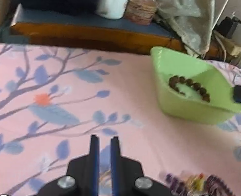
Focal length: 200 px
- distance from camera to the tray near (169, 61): 418 mm
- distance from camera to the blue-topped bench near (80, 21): 418 mm
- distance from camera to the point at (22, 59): 324 mm
